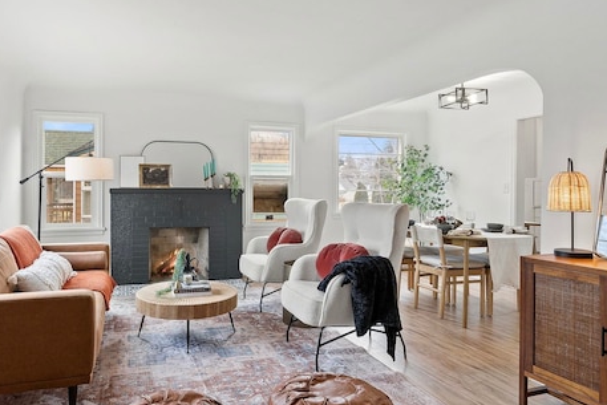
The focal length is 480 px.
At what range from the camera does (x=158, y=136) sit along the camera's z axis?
627 cm

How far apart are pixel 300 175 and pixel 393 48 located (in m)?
3.00

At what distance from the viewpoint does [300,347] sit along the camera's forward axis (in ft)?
11.9

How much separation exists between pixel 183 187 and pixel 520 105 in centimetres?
429

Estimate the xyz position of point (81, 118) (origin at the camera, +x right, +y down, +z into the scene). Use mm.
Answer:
(-2762, -1043, 5970)

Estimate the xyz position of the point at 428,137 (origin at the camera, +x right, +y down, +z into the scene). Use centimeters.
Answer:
(196, -103, 758)

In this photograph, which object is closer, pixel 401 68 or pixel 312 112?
pixel 401 68

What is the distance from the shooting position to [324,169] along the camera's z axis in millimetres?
7070

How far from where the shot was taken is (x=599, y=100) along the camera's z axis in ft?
9.09

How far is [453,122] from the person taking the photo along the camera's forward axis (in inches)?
276

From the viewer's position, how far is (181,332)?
3.97m

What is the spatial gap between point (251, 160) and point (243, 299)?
230cm

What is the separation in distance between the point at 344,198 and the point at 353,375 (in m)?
4.26

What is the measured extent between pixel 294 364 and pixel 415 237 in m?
1.97

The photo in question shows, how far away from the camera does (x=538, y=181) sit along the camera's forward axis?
5.86 meters

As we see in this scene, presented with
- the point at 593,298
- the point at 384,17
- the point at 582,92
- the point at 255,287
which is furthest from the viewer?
the point at 255,287

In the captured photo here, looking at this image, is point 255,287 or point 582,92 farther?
point 255,287

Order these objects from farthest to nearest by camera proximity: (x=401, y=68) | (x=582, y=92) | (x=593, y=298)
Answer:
(x=401, y=68)
(x=582, y=92)
(x=593, y=298)

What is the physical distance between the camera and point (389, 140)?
7.50 meters

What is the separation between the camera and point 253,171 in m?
6.75

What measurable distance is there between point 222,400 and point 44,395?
3.39 ft

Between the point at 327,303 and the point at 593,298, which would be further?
the point at 327,303

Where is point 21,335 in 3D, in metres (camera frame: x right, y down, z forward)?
(-1.40, 0.66, 2.41)
